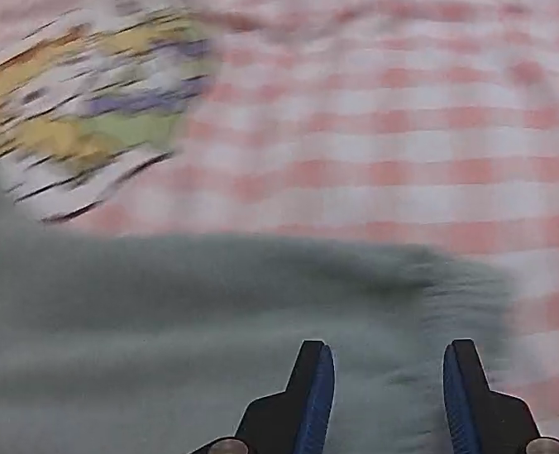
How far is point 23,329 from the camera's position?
0.209 m

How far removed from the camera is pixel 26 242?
0.230 m

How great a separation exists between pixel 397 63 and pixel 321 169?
0.086 meters

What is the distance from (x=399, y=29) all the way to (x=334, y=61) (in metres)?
0.047

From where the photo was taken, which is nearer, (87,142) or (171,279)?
(171,279)

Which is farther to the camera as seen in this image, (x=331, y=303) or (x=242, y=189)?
(x=242, y=189)

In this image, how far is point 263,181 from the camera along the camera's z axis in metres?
0.250

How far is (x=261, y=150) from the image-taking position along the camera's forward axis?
0.265 metres

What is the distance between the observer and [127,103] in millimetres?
312

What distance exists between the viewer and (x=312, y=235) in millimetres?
220

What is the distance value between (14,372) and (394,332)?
0.540 ft

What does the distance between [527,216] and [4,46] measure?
52.4 cm

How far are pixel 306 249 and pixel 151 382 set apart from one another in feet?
0.257

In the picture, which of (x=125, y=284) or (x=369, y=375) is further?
(x=125, y=284)

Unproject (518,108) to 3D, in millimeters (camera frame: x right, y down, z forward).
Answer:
(117, -60, 228)

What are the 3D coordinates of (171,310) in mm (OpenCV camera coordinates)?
(-44, 33, 198)

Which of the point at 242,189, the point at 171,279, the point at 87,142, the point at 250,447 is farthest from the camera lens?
the point at 87,142

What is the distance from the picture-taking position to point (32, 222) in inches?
9.53

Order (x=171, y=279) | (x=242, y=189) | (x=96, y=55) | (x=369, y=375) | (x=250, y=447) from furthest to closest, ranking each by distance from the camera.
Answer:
(x=96, y=55) > (x=242, y=189) > (x=171, y=279) > (x=369, y=375) > (x=250, y=447)

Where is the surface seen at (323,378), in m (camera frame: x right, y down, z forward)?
(0.009, 0.034, 0.110)

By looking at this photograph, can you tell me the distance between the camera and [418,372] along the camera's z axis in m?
0.162

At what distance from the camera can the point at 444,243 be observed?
195 mm

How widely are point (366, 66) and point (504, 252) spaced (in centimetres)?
14.5
